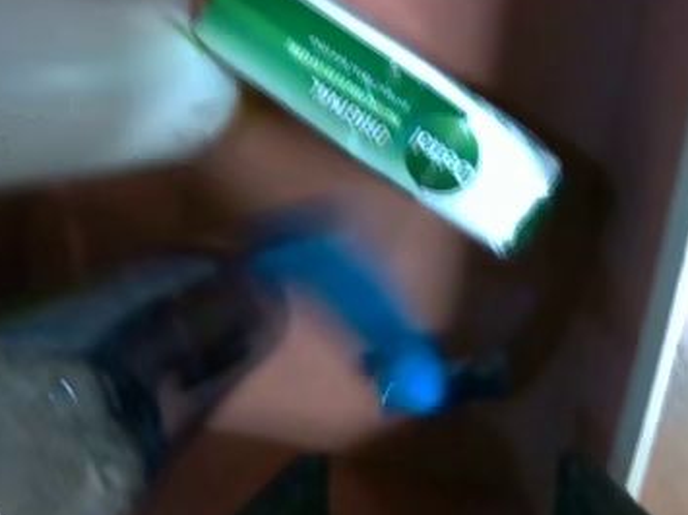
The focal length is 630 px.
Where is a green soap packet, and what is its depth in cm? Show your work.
Pixel: (396, 113)
Opposite edges: (343, 150), (410, 50)
Apparent span = √((410 - 343)² + (150 - 50)²) = 120 px
Actual span ≈ 2.9 cm
Distance from the camera = focal length · actual span / apparent span = 630 · 2.9 / 120 = 15.2 cm
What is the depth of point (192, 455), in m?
0.207
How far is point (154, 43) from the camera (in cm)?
14.1
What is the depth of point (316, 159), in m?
0.200
